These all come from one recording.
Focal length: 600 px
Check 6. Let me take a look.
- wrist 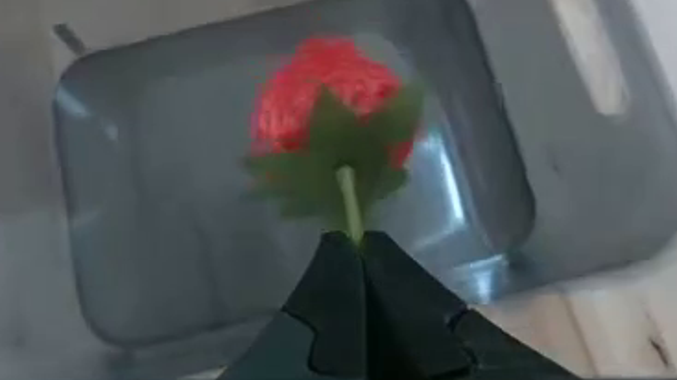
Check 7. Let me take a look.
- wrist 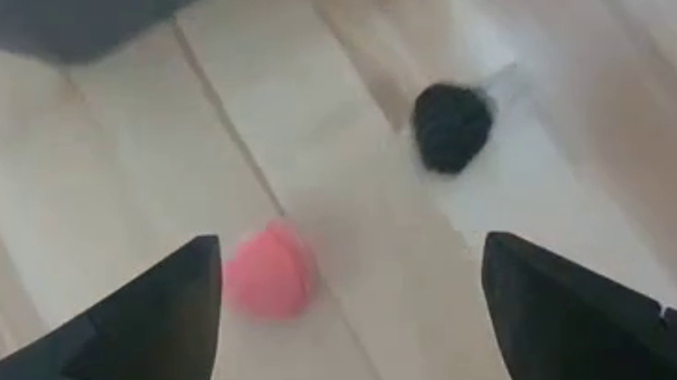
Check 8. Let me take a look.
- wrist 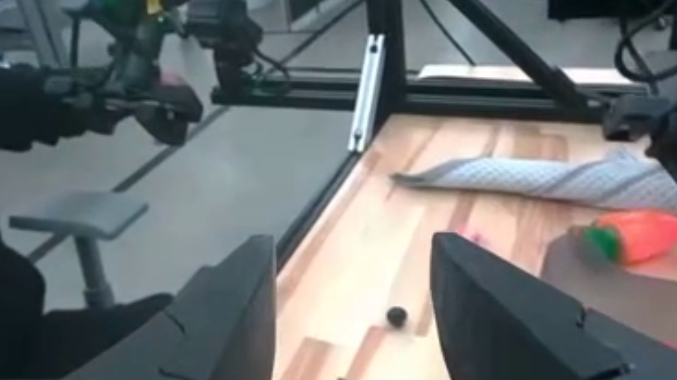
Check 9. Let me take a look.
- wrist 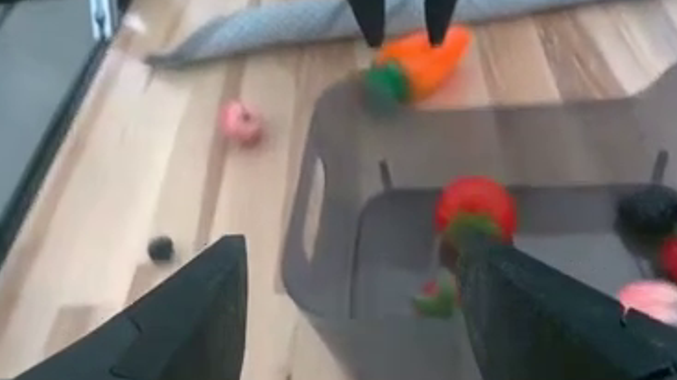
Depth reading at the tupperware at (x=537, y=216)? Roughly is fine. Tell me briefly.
The tupperware at (x=537, y=216) sits about 0.33 m away.
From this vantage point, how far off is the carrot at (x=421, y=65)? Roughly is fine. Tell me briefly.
Estimated at 0.39 m.
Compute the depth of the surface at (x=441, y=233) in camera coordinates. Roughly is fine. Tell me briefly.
I'd estimate 0.31 m.
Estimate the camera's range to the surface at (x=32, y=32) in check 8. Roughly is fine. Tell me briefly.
3.33 m, roughly.
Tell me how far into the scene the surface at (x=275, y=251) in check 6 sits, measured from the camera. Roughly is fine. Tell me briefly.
0.22 m.
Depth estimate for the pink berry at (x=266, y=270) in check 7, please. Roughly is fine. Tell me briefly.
The pink berry at (x=266, y=270) in check 7 sits about 0.17 m away.
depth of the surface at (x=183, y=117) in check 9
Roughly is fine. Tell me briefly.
About 0.44 m.
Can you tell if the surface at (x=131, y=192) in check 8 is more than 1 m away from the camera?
Yes.
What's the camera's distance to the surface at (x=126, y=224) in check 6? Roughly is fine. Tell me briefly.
It's about 0.22 m away.
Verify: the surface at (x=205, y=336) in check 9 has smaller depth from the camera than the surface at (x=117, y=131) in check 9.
Yes.
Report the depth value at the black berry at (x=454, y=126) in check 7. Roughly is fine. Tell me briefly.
About 0.17 m from the camera.
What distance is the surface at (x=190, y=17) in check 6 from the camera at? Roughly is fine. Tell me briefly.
0.24 m, roughly.
